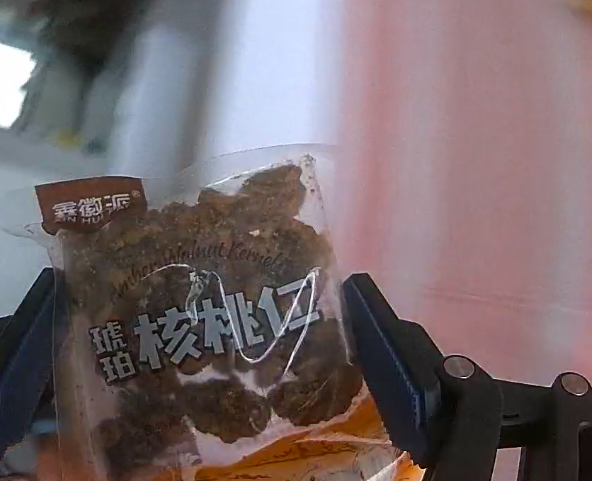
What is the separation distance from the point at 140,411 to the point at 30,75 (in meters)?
4.45

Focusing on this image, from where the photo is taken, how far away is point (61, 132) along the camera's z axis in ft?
11.65

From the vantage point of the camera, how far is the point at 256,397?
0.305 ft

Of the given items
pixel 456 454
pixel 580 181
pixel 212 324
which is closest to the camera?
pixel 456 454

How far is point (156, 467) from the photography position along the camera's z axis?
8.4 centimetres

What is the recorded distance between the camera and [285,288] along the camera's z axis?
96mm

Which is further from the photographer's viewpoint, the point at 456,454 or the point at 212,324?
the point at 212,324

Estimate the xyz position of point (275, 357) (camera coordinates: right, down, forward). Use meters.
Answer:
(-0.004, 0.026, 0.094)

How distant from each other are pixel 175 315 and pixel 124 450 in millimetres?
34

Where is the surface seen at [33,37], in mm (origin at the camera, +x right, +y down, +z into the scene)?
(-2557, -1975, 3411)

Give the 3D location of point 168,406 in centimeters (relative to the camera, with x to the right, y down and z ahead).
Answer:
(-2.6, 3.7, 8.8)

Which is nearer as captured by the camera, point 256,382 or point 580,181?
point 256,382

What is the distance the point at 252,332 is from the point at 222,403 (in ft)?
0.06

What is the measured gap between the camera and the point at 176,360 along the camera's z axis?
3.51 inches

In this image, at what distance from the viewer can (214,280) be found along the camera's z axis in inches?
3.64

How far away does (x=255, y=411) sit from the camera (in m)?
0.09

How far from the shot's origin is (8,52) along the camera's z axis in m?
3.24

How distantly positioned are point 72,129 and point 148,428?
415.0cm

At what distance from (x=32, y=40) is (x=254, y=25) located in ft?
14.49

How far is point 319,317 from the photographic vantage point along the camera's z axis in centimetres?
9.8

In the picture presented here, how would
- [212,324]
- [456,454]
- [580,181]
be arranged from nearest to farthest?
1. [456,454]
2. [212,324]
3. [580,181]
